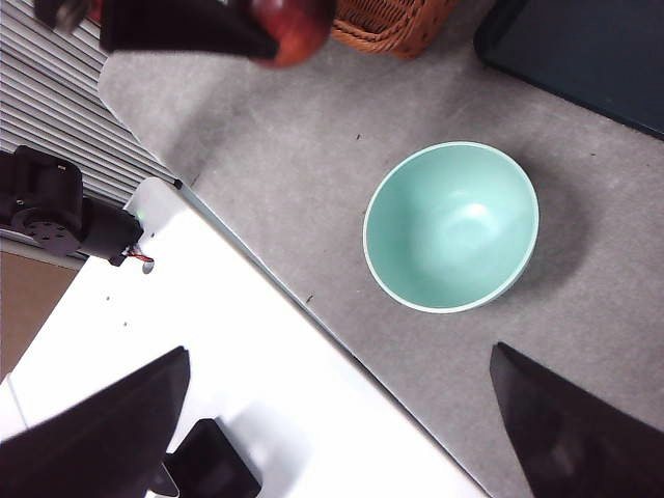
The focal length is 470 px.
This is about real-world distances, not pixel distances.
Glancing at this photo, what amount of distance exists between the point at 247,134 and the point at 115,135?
130.7 centimetres

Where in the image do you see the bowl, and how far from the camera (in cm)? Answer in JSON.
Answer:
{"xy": [450, 225], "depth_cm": 36.6}

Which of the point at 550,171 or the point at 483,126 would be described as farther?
the point at 483,126

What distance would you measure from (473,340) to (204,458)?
0.241 m

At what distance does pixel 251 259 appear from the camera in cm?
47.3

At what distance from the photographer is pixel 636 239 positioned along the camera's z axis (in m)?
0.303

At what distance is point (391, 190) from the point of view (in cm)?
34.6

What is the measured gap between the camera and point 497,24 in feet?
1.293

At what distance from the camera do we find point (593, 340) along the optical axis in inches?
11.79

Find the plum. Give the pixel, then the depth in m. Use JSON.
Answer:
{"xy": [295, 26], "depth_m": 0.207}

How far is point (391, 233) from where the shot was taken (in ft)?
1.165

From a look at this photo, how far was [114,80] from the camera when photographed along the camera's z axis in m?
0.693

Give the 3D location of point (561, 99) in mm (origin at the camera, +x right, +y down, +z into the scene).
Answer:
(167, -112, 354)

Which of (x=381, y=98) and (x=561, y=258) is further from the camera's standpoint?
(x=381, y=98)

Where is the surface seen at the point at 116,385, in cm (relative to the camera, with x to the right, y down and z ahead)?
(-4.7, 2.9, 9.9)

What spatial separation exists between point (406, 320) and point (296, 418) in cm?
12.3

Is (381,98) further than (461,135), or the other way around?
(381,98)

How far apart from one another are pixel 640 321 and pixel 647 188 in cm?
8.8

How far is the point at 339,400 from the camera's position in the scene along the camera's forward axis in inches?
14.70
